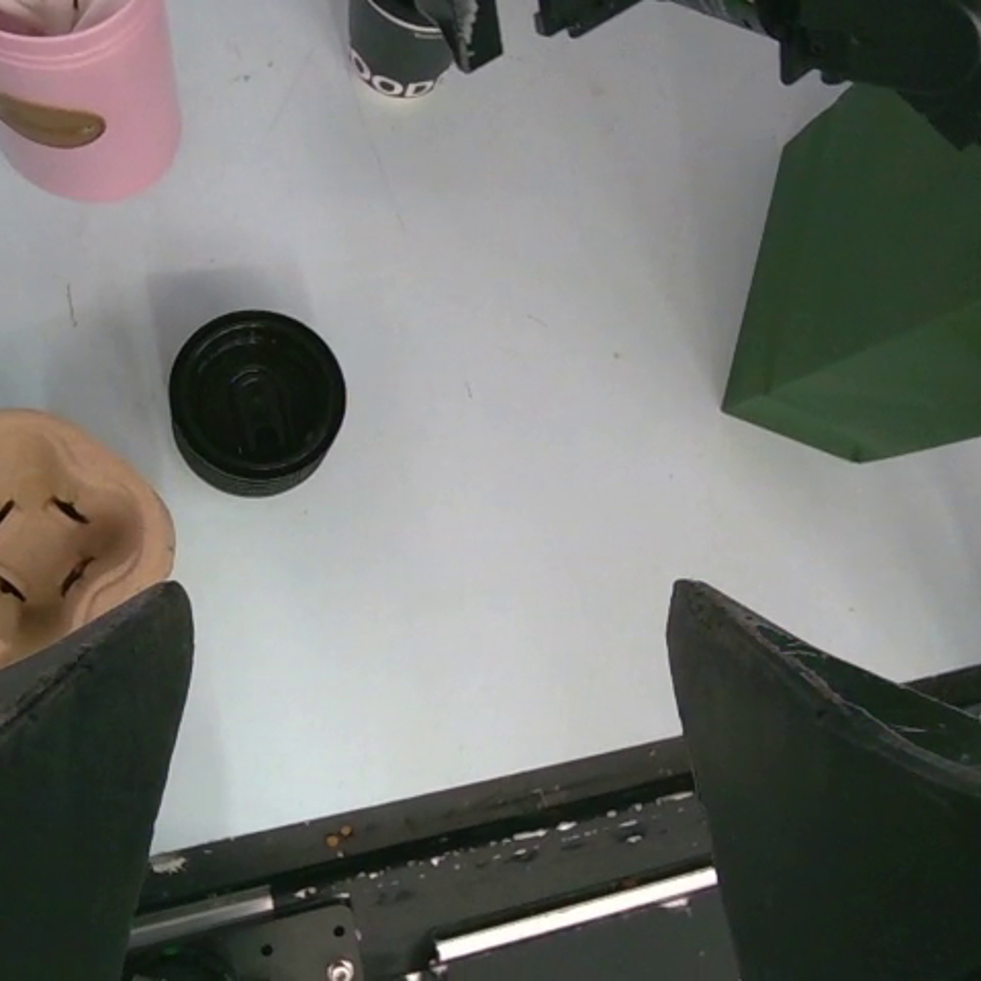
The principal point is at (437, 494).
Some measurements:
Prompt: What are the coordinates, in inches, of the brown pulp cup carrier in a camera-centered frame with axes x right, y down, z forward?
Response: (-7.7, 0.7, 16.5)

Prompt: Measured from the gripper fingertips, where does the pink cup sit? Use inches and the camera axes x right, y down, z forward, and give x, y, z.
Response: (-6.7, -8.1, 10.6)

